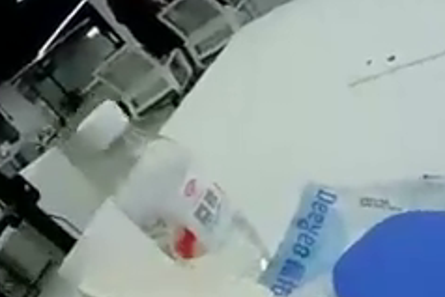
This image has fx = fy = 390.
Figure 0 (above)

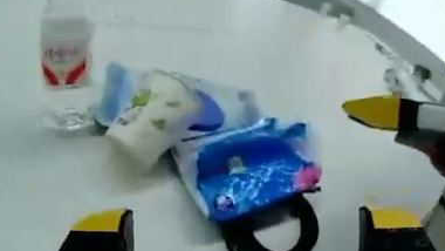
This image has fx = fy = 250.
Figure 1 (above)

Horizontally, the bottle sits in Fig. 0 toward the left.
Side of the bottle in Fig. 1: left.
